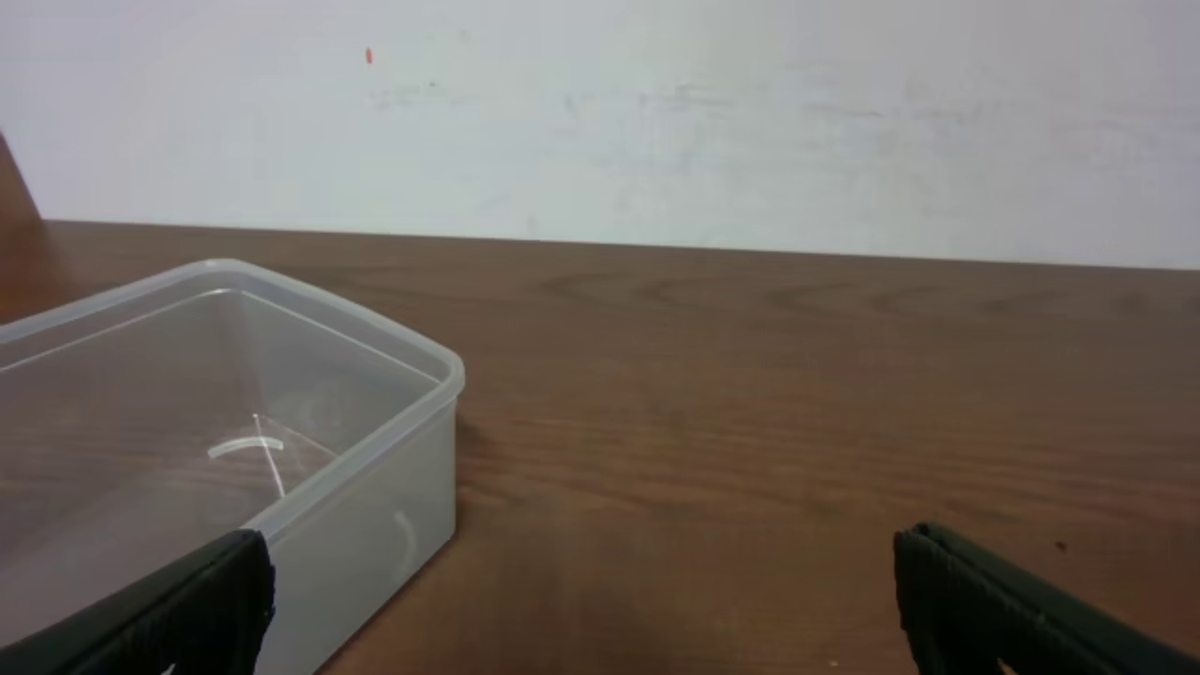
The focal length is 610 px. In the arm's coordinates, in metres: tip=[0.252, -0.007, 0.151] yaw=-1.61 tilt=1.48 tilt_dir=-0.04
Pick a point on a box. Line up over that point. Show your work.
Box: pixel (227, 404)
Spot straight below the gripper: below the image
Gap right in the image ≈ -0.212 m
Gap up in the image ≈ 0.217 m
Image right, in the arm's axes = (cos(yaw), sin(yaw)) = (cos(-1.61), sin(-1.61)) = (-0.039, -0.999)
Image up, in the arm's axes = (-sin(yaw), cos(yaw)) = (0.999, -0.039)
Move = gap right × image right + gap up × image up = -0.212 × (-0.039, -0.999) + 0.217 × (0.999, -0.039) = (0.225, 0.203) m
New position = tip + move = (0.252, -0.007) + (0.225, 0.203) = (0.477, 0.196) m
Distance to move = √(0.225² + 0.203²) = 0.303 m
Lined up before moving (within 0.02 m)? 0.303 ≥ 0.02, so no
